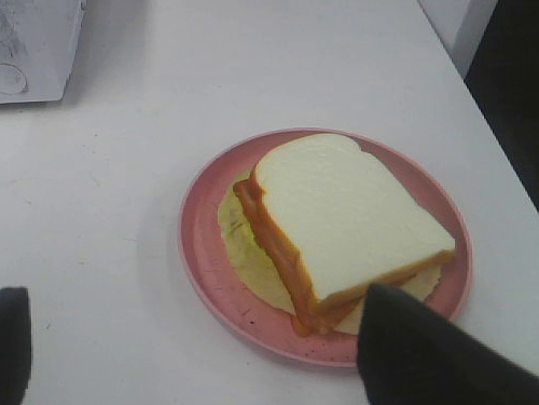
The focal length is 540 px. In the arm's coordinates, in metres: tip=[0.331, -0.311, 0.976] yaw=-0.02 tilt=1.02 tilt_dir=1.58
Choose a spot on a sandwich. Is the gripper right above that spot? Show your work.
Sandwich: at (332, 221)
Spot straight below the gripper: below the image
Offset right in the image: about 0.091 m
Offset up in the image: about 0.155 m
Image right, in the arm's axes = (cos(yaw), sin(yaw)) = (cos(-0.02), sin(-0.02)) = (1.000, -0.020)
Image up, in the arm's axes = (-sin(yaw), cos(yaw)) = (0.020, 1.000)
Move = offset right * image right + offset up * image up = 0.091 * (1.000, -0.020) + 0.155 * (0.020, 1.000) = (0.094, 0.153) m
Goal = tip + move = (0.331, -0.311) + (0.094, 0.153) = (0.425, -0.158) m
Distance to move = sqrt(0.094^2 + 0.153^2) = 0.180 m
Lined up (within 0.02 m)? 0.180 >= 0.02, so no
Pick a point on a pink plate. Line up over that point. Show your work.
Pink plate: at (263, 324)
Spot straight below the gripper: below the image
Offset right in the image: about 0.041 m
Offset up in the image: about 0.099 m
Image right, in the arm's axes = (cos(yaw), sin(yaw)) = (cos(-0.02), sin(-0.02)) = (1.000, -0.020)
Image up, in the arm's axes = (-sin(yaw), cos(yaw)) = (0.020, 1.000)
Move = offset right * image right + offset up * image up = 0.041 * (1.000, -0.020) + 0.099 * (0.020, 1.000) = (0.043, 0.098) m
Goal = tip + move = (0.331, -0.311) + (0.043, 0.098) = (0.374, -0.213) m
Distance to move = sqrt(0.043^2 + 0.098^2) = 0.107 m
Lined up to begin with (within 0.02 m)? 0.107 >= 0.02, so no
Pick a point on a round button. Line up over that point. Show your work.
Round button: at (7, 78)
Spot straight below the gripper: below the image
Offset right in the image: about -0.178 m
Offset up in the image: about 0.336 m
Image right, in the arm's axes = (cos(yaw), sin(yaw)) = (cos(-0.02), sin(-0.02)) = (1.000, -0.020)
Image up, in the arm's axes = (-sin(yaw), cos(yaw)) = (0.020, 1.000)
Move = offset right * image right + offset up * image up = -0.178 * (1.000, -0.020) + 0.336 * (0.020, 1.000) = (-0.171, 0.340) m
Goal = tip + move = (0.331, -0.311) + (-0.171, 0.340) = (0.160, 0.029) m
Distance to move = sqrt((-0.171)^2 + 0.340^2) = 0.381 m
Lined up to begin with (within 0.02 m)? 0.381 >= 0.02, so no
